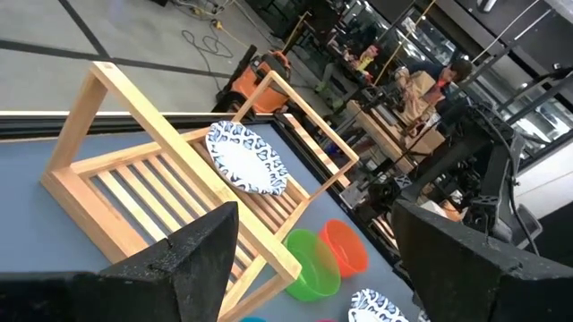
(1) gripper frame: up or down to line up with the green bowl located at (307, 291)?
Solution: down
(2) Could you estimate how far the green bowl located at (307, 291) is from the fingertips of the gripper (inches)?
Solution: 15.3
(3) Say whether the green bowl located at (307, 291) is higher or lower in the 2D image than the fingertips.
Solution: lower
